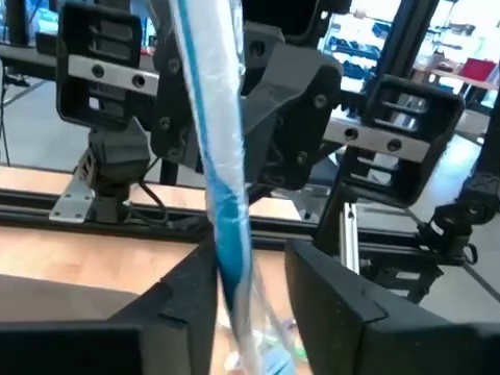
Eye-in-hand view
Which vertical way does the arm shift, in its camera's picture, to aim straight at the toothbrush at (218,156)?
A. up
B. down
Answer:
A
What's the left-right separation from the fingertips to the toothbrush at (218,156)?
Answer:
Left by 1.0 cm.
